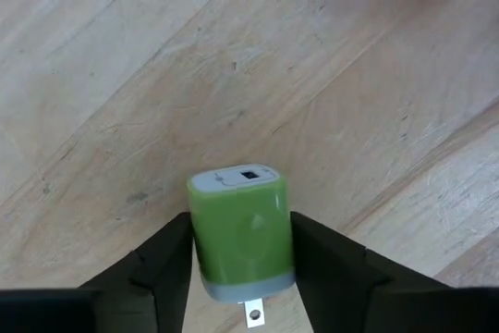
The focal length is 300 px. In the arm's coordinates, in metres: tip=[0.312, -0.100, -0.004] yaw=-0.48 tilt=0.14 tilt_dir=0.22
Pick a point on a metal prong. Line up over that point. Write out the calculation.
Metal prong: pixel (255, 319)
Spot straight below the gripper: (237, 222)
Offset right in the picture ≈ 0.006 m
Offset up in the picture ≈ -0.038 m
Picture right, in the arm's axes = (cos(yaw), sin(yaw)) = (cos(-0.48), sin(-0.48)) = (0.887, -0.462)
Picture up, in the arm's axes = (-sin(yaw), cos(yaw)) = (0.462, 0.887)
Move = offset right × picture right + offset up × picture up = 0.006 × (0.887, -0.462) + (-0.038) × (0.462, 0.887) = (-0.012, -0.036) m
New position = tip + move = (0.312, -0.100) + (-0.012, -0.036) = (0.300, -0.136) m
Length of the move = √((-0.012)² + (-0.036)²) = 0.038 m
Lined up already (within 0.02 m)? 0.038 ≥ 0.02, so no
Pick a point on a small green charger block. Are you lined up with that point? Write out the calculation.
Small green charger block: pixel (237, 193)
Spot straight below the gripper: (237, 222)
Offset right in the picture ≈ -0.004 m
Offset up in the picture ≈ 0.019 m
Picture right, in the arm's axes = (cos(yaw), sin(yaw)) = (cos(-0.48), sin(-0.48)) = (0.887, -0.462)
Picture up, in the arm's axes = (-sin(yaw), cos(yaw)) = (0.462, 0.887)
Move = offset right × picture right + offset up × picture up = -0.004 × (0.887, -0.462) + 0.019 × (0.462, 0.887) = (0.005, 0.019) m
New position = tip + move = (0.312, -0.100) + (0.005, 0.019) = (0.317, -0.081) m
Length of the move = √(0.005² + 0.019²) = 0.01965 m
Lined up (within 0.02 m)? 0.01965 < 0.02, so yes
